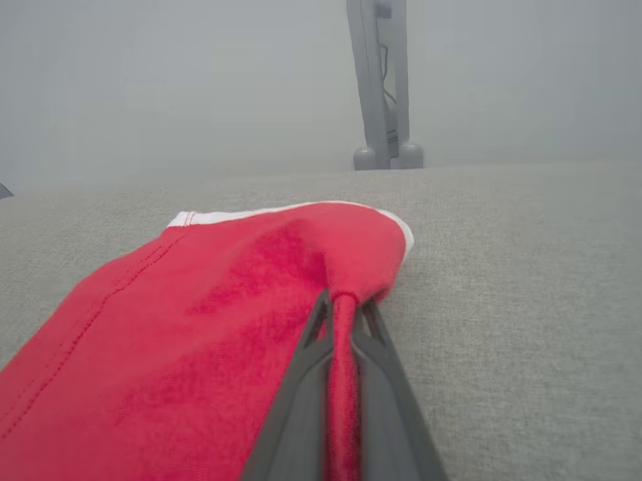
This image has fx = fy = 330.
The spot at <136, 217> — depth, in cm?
Depth: 29.0 centimeters.
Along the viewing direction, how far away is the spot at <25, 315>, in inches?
Maybe 8.5 inches.
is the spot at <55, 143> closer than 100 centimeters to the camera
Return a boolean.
True
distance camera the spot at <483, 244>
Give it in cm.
The depth is 18.1 centimeters.
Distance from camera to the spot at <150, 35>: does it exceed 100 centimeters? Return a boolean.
False
